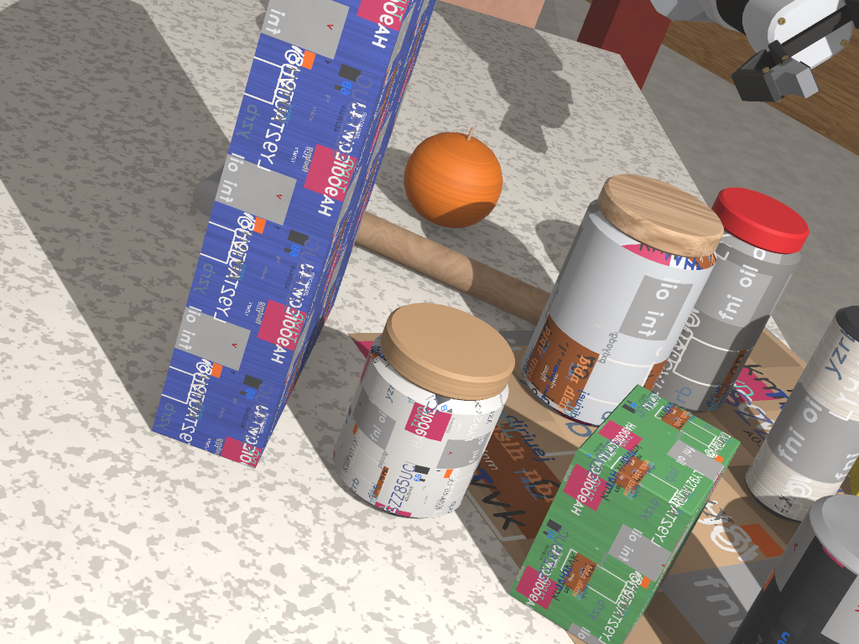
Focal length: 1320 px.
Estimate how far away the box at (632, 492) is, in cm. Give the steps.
Actual size ≈ 12.8 cm
Endpoints: (560, 625), (679, 408)
Size in the image = √((679 - 560)² + (625 - 408)²) = 247 px
Distance from the camera = focal length · actual size / size in the image = 1320 · 12.8 / 247 = 68.4 cm
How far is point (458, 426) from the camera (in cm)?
66.5
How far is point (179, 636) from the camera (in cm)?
57.9
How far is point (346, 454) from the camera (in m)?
0.70
